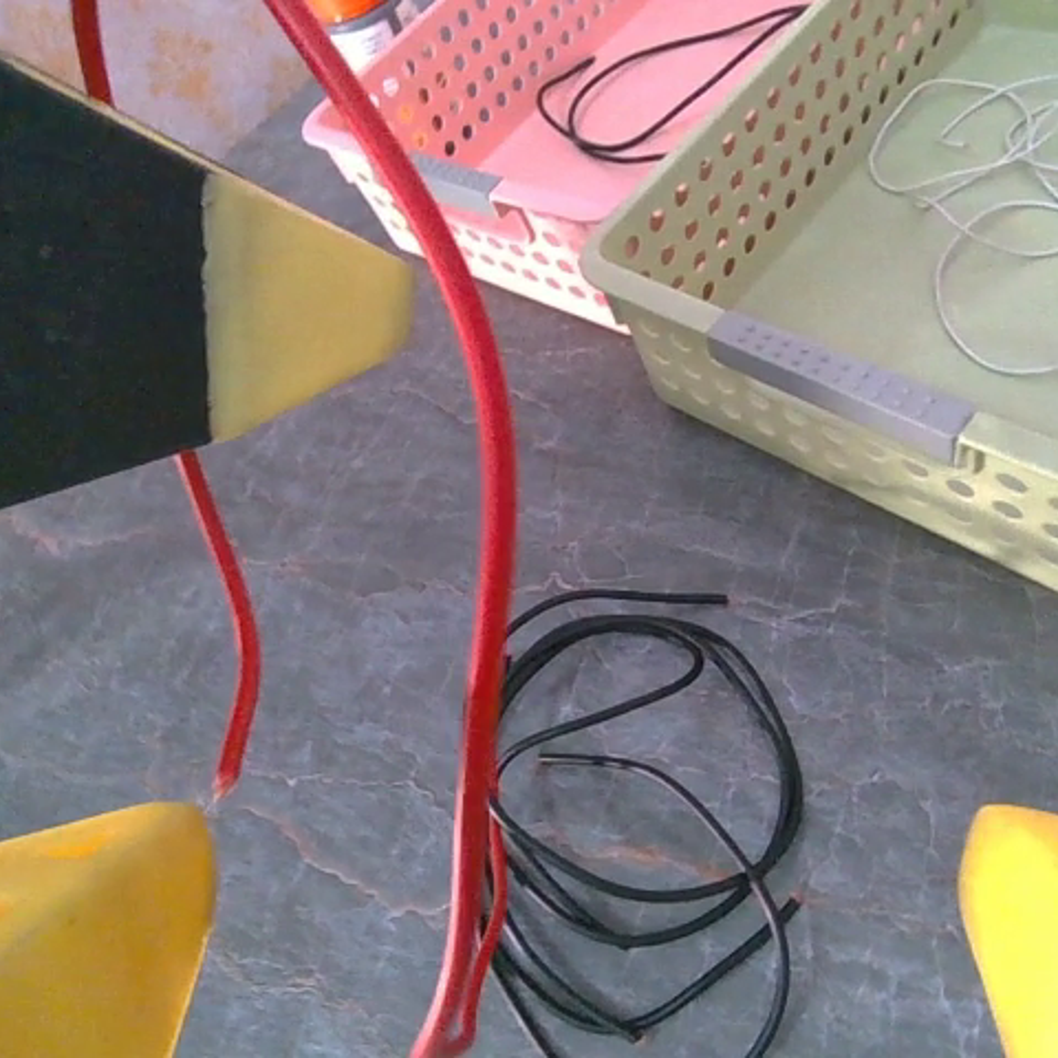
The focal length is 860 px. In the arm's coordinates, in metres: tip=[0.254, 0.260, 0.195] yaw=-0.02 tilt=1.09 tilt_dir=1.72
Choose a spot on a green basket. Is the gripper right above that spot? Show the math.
Green basket: pixel (765, 276)
Where the gripper would land: (792, 1011)
Offset right in the picture ≈ 0.027 m, ignoring height (the point only appears left of the landing spot because of the viewpoint)
Offset up in the picture ≈ 0.277 m
Picture right, in the arm's axes = (cos(yaw), sin(yaw)) = (cos(-0.02), sin(-0.02)) = (1.000, -0.020)
Picture up, in the arm's axes = (-sin(yaw), cos(yaw)) = (0.020, 1.000)
Move = offset right × picture right + offset up × picture up = 0.027 × (1.000, -0.020) + 0.277 × (0.020, 1.000) = (0.033, 0.276) m
Goal = tip + move = (0.254, 0.260) + (0.033, 0.276) = (0.287, 0.536) m
Distance to move = √(0.033² + 0.276²) = 0.278 m
Lined up (within 0.02 m)? 0.278 ≥ 0.02, so no
